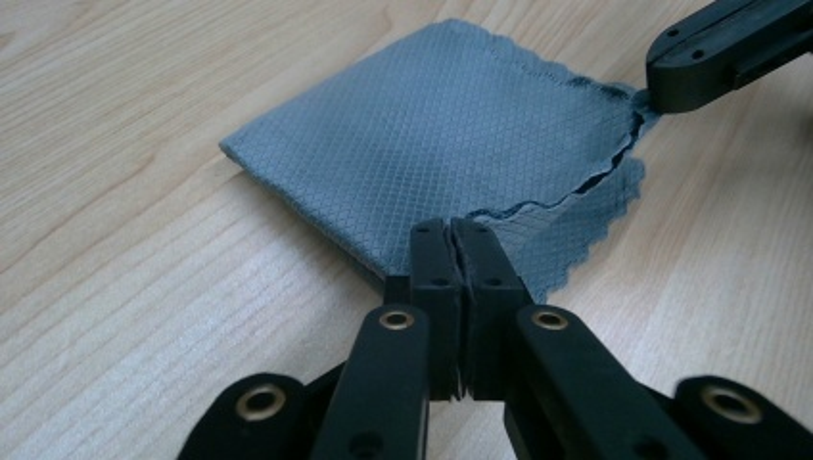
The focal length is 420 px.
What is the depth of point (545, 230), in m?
0.150
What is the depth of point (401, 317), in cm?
7.4
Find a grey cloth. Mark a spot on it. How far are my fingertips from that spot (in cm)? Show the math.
Where the fingertips would meet: pixel (442, 258), depth ≈ 11.4 cm
Grey cloth: pixel (455, 129), depth ≈ 17.0 cm
Forward = object depth − fingertip depth = 17.0 − 11.4 = 5.6 cm
Right of the fingertips ≈ 1.0 cm
Down from the fingertips ≈ -4.9 cm
Straight-line distance = √(forward² + right² + down²) = √(5.6² + 1.0² + (-4.9)²) = 7.5 cm
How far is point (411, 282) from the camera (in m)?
0.082
